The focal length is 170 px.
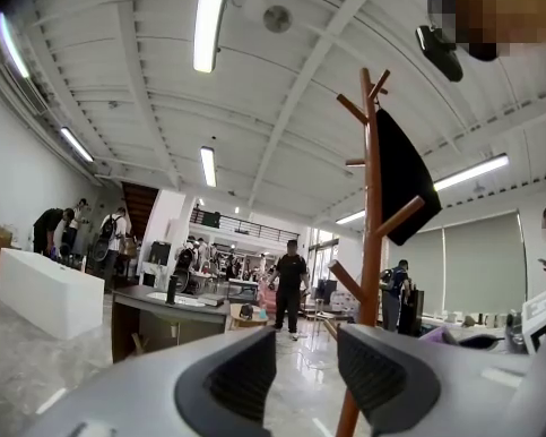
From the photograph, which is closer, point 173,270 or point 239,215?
point 173,270

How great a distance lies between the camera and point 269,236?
184.83 inches

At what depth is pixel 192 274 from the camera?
11.586ft

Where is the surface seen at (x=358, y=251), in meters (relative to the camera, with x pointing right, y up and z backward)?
(2.350, -0.891, -4.217)

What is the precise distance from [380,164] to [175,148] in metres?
3.510

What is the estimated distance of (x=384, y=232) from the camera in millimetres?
240

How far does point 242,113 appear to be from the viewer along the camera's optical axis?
2059mm

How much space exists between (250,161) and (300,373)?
3117mm

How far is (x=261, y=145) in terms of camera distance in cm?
252.6

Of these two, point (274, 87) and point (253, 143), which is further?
point (253, 143)

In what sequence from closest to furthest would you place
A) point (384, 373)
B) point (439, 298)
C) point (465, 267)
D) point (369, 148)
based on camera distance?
point (384, 373) → point (369, 148) → point (465, 267) → point (439, 298)

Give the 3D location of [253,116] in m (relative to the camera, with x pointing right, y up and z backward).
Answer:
(-0.273, 1.276, -2.051)

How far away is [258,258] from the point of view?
461.1cm

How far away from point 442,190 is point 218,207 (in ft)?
17.498

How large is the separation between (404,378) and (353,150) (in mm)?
2554

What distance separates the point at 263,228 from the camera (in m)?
4.740

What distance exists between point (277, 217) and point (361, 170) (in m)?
2.472

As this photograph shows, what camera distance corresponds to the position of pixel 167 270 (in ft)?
11.318

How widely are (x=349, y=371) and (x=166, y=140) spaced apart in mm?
3602

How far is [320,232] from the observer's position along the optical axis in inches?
181.97

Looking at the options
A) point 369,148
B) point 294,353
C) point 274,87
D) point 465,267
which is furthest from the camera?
point 465,267

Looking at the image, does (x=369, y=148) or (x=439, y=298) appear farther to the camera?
(x=439, y=298)

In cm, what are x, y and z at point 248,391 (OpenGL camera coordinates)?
(-1.9, -9.3, -6.8)
